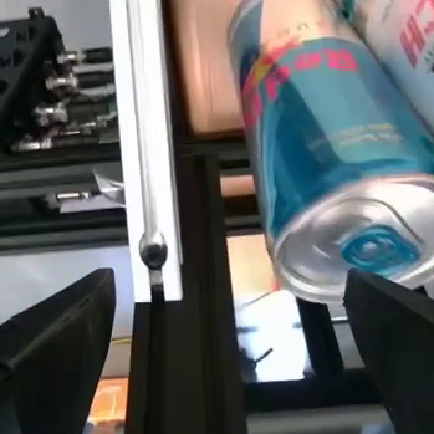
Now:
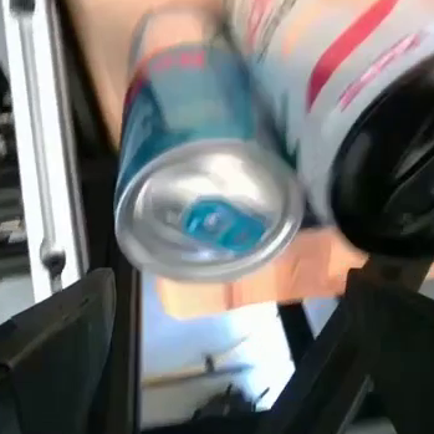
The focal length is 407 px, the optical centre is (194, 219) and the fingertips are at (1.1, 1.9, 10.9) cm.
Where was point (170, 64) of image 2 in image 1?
[317, 62]
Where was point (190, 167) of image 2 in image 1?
[362, 196]
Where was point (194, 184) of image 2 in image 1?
[362, 212]
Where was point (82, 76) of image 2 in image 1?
[170, 43]
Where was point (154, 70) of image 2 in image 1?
[295, 67]
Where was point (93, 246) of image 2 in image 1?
[185, 239]
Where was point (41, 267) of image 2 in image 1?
[140, 260]
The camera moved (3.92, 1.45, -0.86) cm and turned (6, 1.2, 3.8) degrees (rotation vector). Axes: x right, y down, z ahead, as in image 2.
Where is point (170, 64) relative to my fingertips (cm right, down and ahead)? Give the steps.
Match in image 1: (317, 62)
Lens distortion: small
With the camera's turn undone = (317, 62) rotated by (-6, -1.2, -3.8) degrees = (295, 103)
Shift in x = 295 − 170 = 125 px
Pixels from centre = 295 − 194 = 101 px
Depth = (focal length × move right − pixels from centre × move ahead) / shift = (407 × 3.92 − 101 × (-0.86)) / 125 = (1595.44 − (-86.86)) / 125 = 1682.3 / 125 = 13.5 cm
Right of the camera = (x − centre x) × depth / focal length = (170 − 194) × 13.5 / 407 = -0.8 cm
Down from the camera = (y − centre y) × depth / focal length = (64 − 219) × 13.5 / 407 = -5.1 cm
Offset = (right, down, depth) − fingertips = (-0.8, -5.1, 13.5) − (1.1, 1.9, 10.9) = (-1.9, -7.0, 2.6) cm
If I closed now, would that point be between the fingertips? no
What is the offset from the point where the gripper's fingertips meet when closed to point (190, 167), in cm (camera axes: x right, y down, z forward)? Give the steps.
Match in image 1: (362, 196)
Lens distortion: small
With the camera's turn undone = (362, 196) rotated by (-6, -1.2, -3.8) degrees = (351, 228)
Shift in x = 351 − 190 = 161 px
Pixels from centre = 351 − 194 = 157 px
Depth = (focal length × move right − pixels from centre × move ahead) / shift = (407 × 3.92 − 157 × (-0.86)) / 161 = (1595.44 − (-135.02)) / 161 = 1730.46 / 161 = 10.7 cm
Right of the camera = (x − centre x) × depth / focal length = (190 − 194) × 10.7 / 407 = -0.1 cm
Down from the camera = (y − centre y) × depth / focal length = (167 − 219) × 10.7 / 407 = -1.4 cm
Offset = (right, down, depth) − fingertips = (-0.1, -1.4, 10.7) − (1.1, 1.9, 10.9) = (-1.2, -3.3, -0.2) cm
If I closed now, would that point be between the fingertips? no
